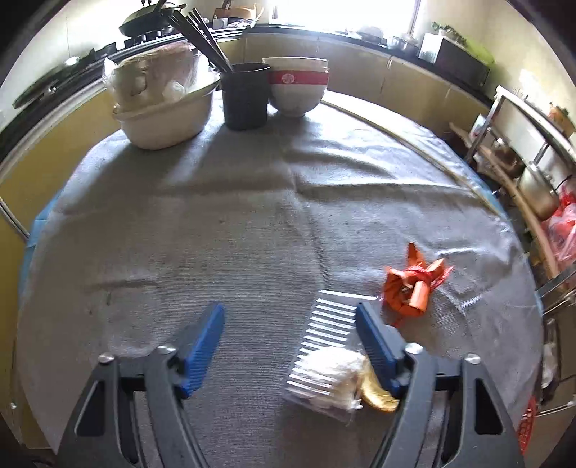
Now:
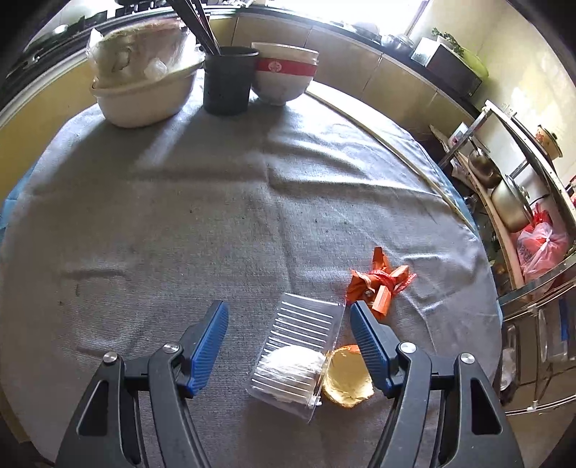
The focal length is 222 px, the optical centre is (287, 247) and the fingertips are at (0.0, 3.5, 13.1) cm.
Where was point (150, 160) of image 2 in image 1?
[177, 177]
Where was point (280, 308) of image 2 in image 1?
[314, 311]
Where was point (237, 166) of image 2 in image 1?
[263, 176]
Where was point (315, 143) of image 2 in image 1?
[338, 149]
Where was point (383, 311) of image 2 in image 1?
[422, 308]
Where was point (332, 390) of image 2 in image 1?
[371, 394]
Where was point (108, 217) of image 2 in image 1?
[138, 232]
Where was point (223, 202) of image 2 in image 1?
[251, 211]
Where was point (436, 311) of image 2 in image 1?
[476, 306]
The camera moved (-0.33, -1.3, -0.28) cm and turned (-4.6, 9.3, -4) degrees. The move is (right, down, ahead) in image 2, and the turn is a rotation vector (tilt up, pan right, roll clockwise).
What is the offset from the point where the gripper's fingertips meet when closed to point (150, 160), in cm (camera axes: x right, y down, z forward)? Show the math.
Match in image 1: (177, 177)
Lens distortion: too large to triangulate
Depth by eye: about 21.1 cm
Right of the camera: about -16.3 cm
Down from the camera: about -10.4 cm
From the fingertips = (right, down, depth) - fingertips = (-16.3, -10.4, 21.1) - (0.0, 3.5, 13.1) = (-16.3, -13.9, 8.0) cm
If I closed now, would that point be between the fingertips? no
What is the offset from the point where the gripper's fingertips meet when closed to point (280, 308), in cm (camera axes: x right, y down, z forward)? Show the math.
Match in image 1: (314, 311)
Lens distortion: small
Corrected for the turn = (314, 311) rotated by (4.6, -9.3, 4) degrees = (274, 292)
Shift in y = 292 - 308 = -16 px
Pixels from centre = 292 - 247 = 45 px
Depth = (focal length * move down - pixels from centre * move ahead) / shift = (222 * (-1.3) - 45 * (-0.28)) / (-16) = (-288.6 - (-12.6)) / (-16) = -276 / (-16) = 17.2 cm
Right of the camera: about -0.6 cm
Down from the camera: about 4.9 cm
From the fingertips = (right, down, depth) - fingertips = (-0.6, 4.9, 17.2) - (0.0, 3.5, 13.1) = (-0.6, 1.4, 4.1) cm
If I closed now, would that point be between the fingertips? no
